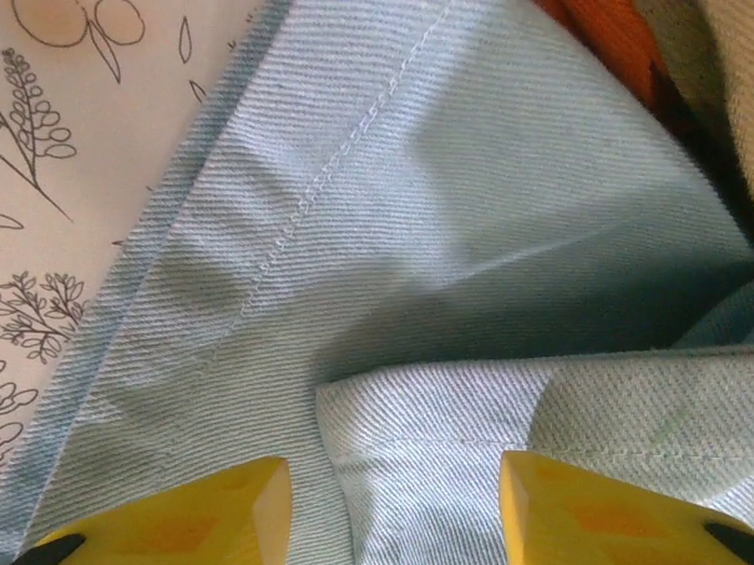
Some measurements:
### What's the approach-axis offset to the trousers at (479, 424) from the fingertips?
roughly 0.011 m

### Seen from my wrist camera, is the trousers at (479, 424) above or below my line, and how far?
up 0.004 m

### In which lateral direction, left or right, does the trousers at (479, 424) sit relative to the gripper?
right

